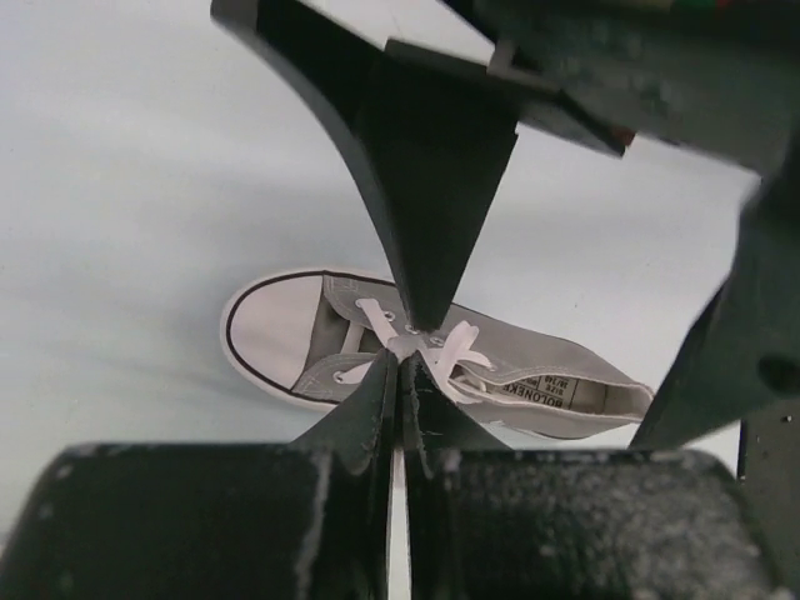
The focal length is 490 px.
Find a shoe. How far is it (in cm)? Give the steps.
Pixel: (304, 331)
Opposite edges: (222, 326), (625, 375)
Span in pixels = sqrt((625 - 222)^2 + (375 - 326)^2) = 406 px
Actual span ≈ 24.1 cm
Distance = focal length * actual span / span in pixels = 490 * 24.1 / 406 = 29.1 cm
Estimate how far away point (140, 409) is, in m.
0.31
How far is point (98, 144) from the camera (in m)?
0.33
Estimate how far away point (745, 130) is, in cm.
7.6
